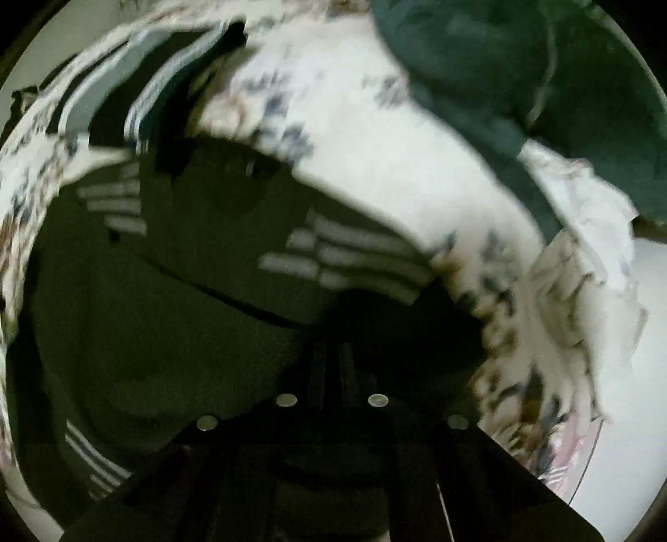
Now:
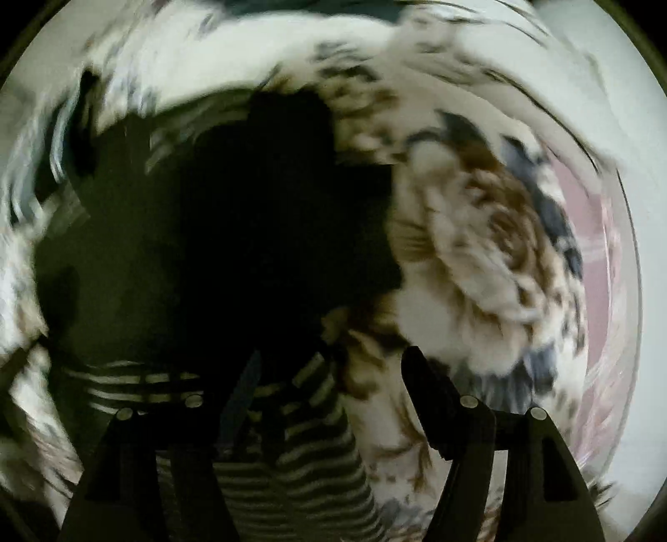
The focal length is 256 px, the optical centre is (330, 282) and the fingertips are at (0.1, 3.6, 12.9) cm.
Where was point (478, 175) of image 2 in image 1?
[522, 426]
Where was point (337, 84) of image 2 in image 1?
[488, 306]
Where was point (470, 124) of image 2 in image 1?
[541, 384]
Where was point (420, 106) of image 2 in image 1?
[524, 358]
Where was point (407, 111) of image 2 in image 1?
[515, 361]
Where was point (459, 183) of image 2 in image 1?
[510, 431]
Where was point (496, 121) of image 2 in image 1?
[557, 384]
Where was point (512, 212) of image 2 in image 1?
[525, 455]
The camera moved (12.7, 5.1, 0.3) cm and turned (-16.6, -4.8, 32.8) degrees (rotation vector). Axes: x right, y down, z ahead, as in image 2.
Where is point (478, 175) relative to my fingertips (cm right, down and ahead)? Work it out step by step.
In image 1: (522, 426)
Lens distortion: too large to triangulate
Depth by eye ≈ 16.9 cm
Right of the camera ≈ 12.0 cm
Down from the camera ≈ -8.6 cm
From the fingertips = (right, down, depth) − fingertips = (12.0, -8.6, 16.9) − (0.1, 3.6, 12.9) = (11.9, -12.2, 4.0) cm
Between the fingers? no
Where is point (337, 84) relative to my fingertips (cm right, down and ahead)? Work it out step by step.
In image 1: (488, 306)
Lens distortion: too large to triangulate
Depth by eye ≈ 18.2 cm
Right of the camera ≈ 0.6 cm
Down from the camera ≈ -18.1 cm
From the fingertips = (right, down, depth) − fingertips = (0.6, -18.1, 18.2) − (0.1, 3.6, 12.9) = (0.5, -21.7, 5.3) cm
Between the fingers? no
